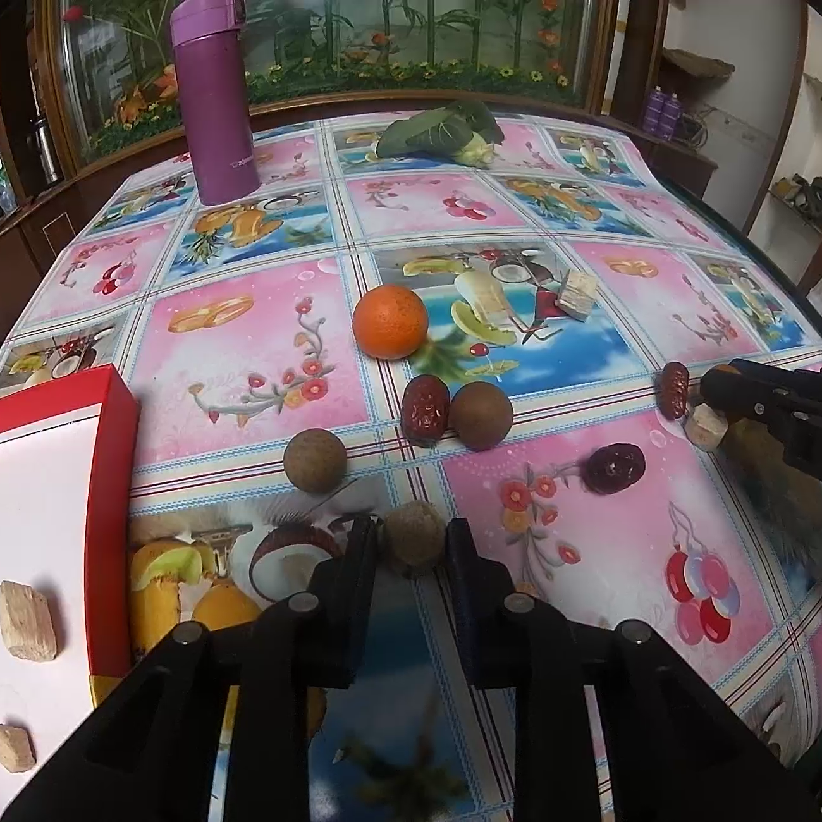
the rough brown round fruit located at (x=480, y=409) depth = 13.6 centimeters.
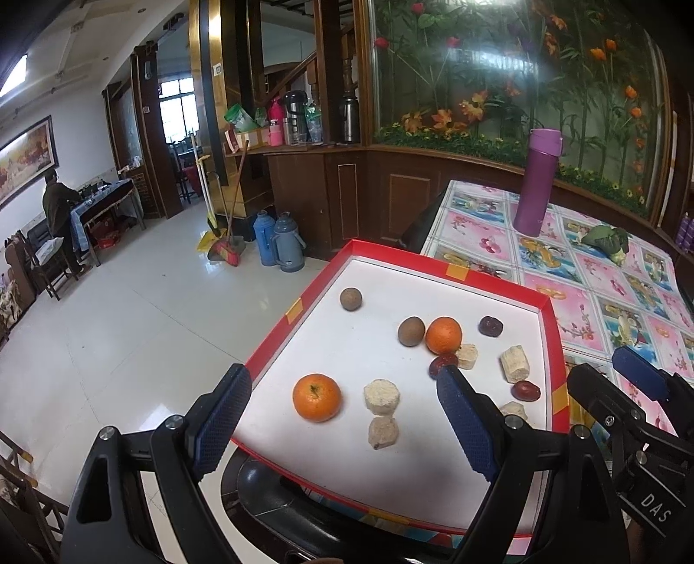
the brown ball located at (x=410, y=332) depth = 22.7 centimeters.
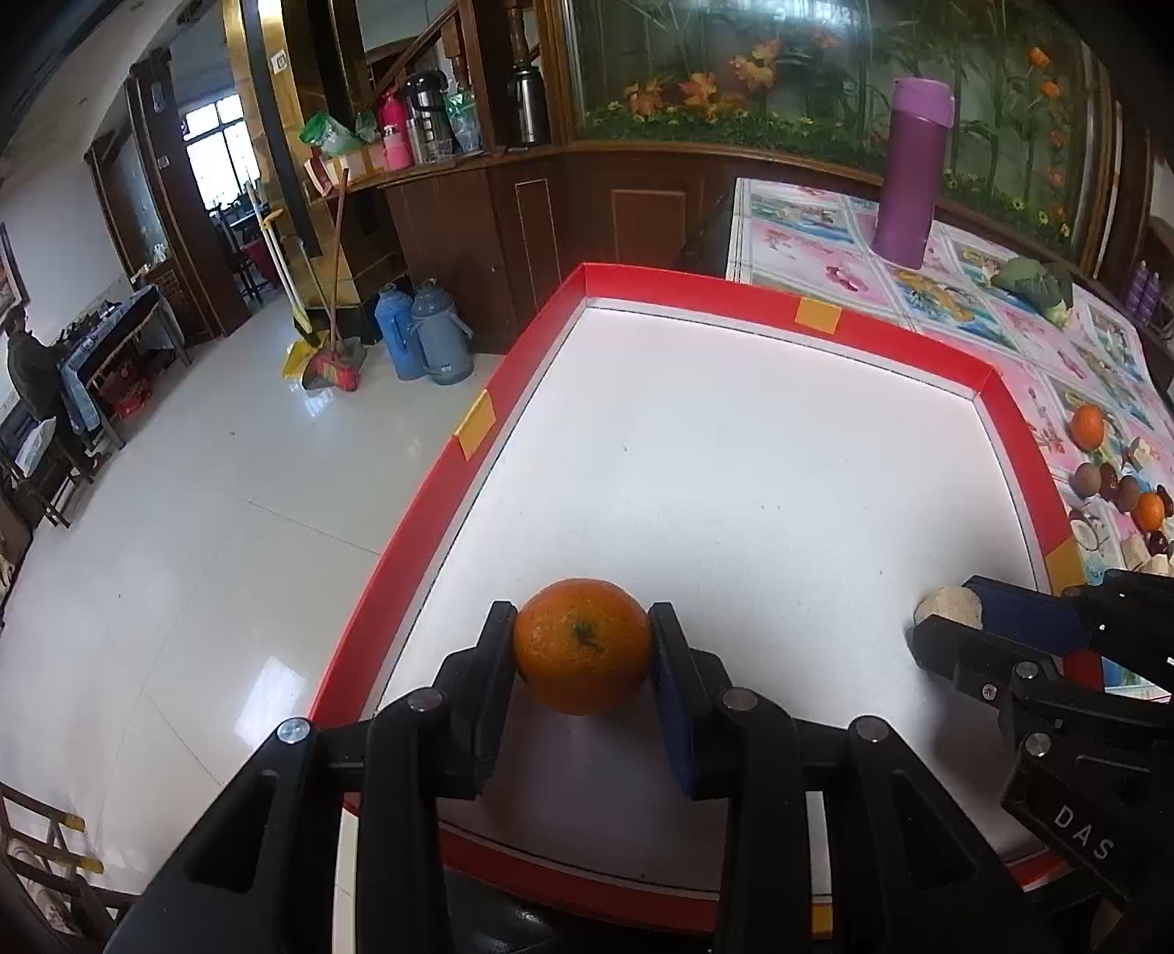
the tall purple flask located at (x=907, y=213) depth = 30.5 centimeters.
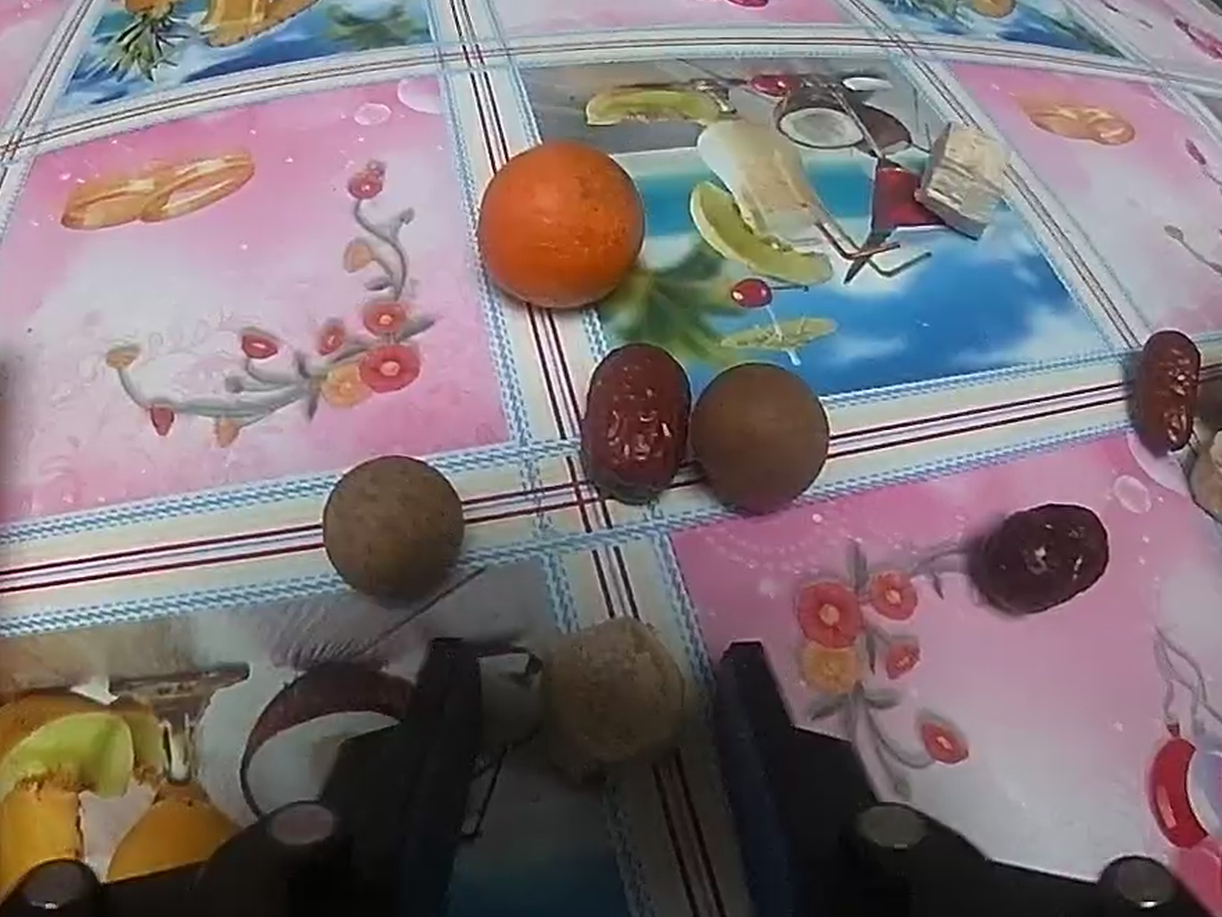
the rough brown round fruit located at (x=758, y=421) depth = 13.6 centimeters.
